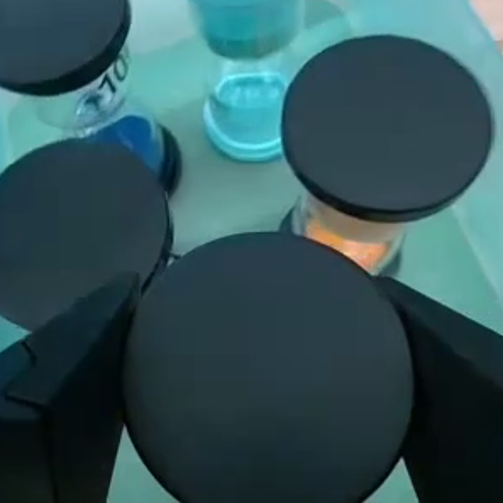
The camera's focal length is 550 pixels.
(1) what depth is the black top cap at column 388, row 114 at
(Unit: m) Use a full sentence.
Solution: Measured from the camera, the black top cap at column 388, row 114 is 0.124m away.
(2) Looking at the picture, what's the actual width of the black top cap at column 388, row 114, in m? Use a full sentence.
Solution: A grasp on the black top cap at column 388, row 114 requires a jaw opening of about 0.045m.
